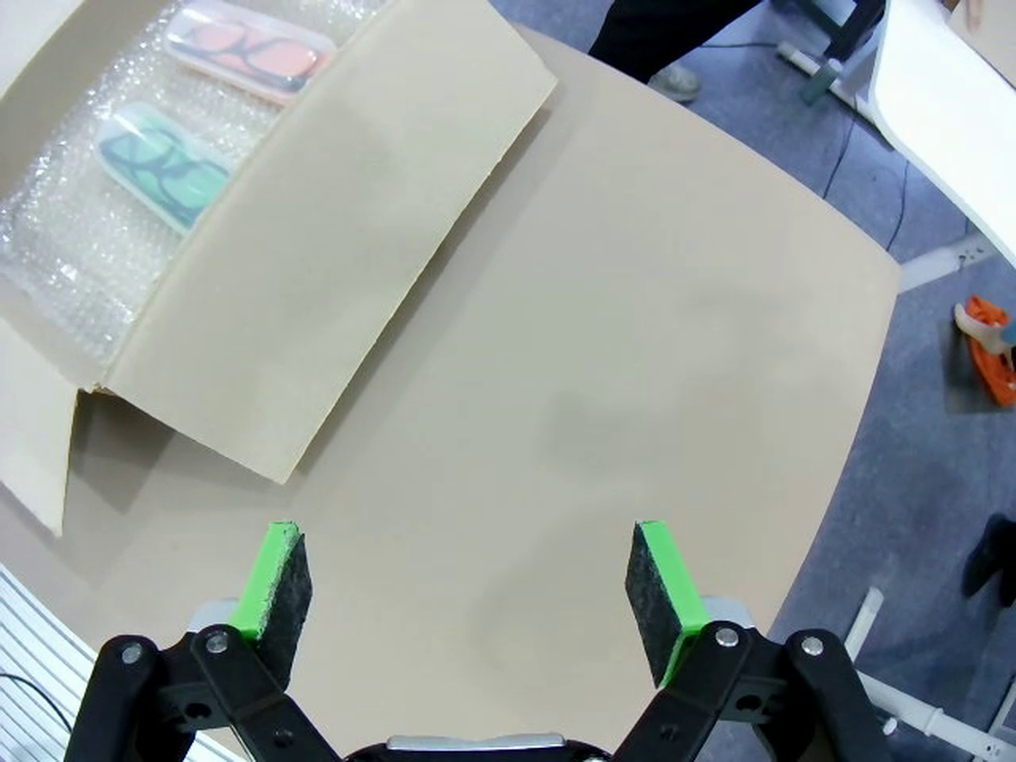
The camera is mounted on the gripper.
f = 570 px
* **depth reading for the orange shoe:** 54.6 in
